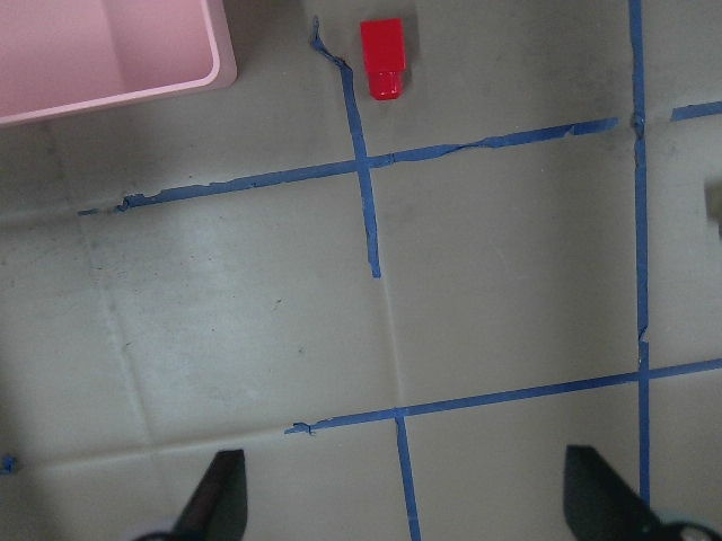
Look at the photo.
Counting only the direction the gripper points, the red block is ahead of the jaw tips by 0.27 m.
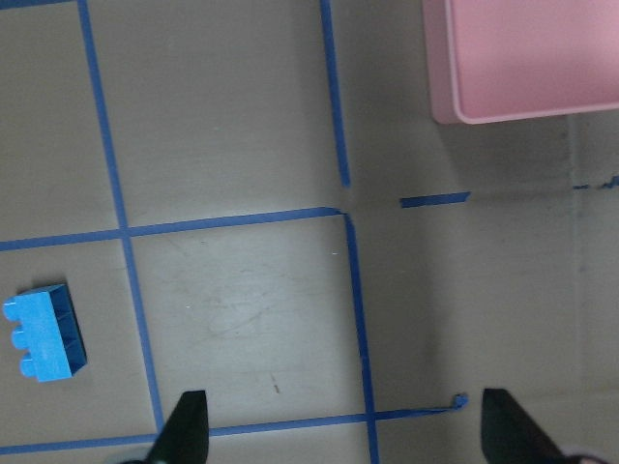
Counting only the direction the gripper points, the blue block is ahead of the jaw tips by 0.29 m.
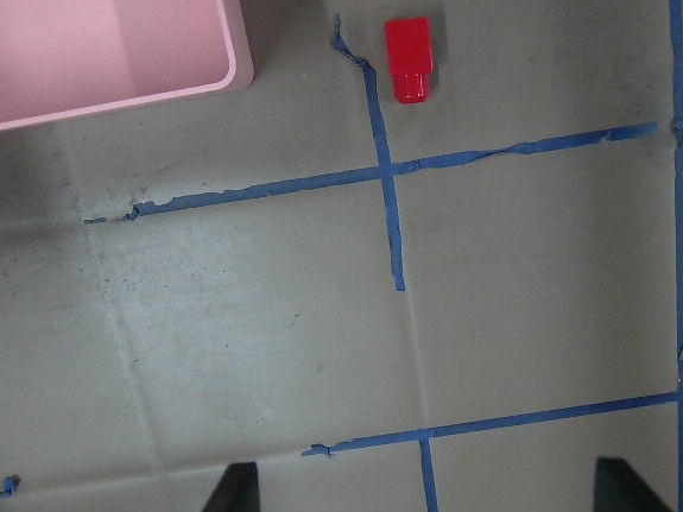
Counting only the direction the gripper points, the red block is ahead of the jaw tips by 0.26 m.
